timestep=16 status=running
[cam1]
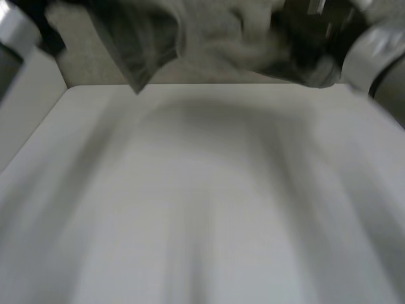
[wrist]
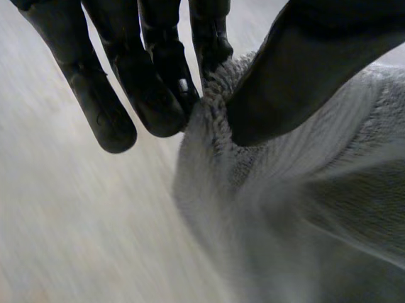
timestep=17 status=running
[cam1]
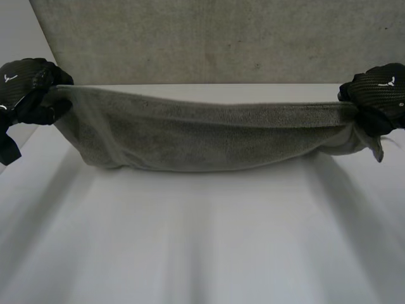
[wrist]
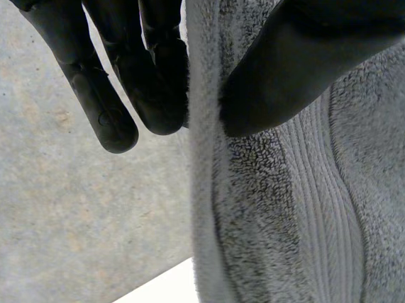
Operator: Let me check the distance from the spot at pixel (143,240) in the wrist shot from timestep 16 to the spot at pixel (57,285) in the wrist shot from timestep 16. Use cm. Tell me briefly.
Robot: Straight line: 15.7 centimetres.
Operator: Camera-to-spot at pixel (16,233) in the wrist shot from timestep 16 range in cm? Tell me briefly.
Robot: Looks like 46.1 centimetres.
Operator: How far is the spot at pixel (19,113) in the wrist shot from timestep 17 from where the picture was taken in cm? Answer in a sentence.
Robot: It's about 55.4 centimetres away.
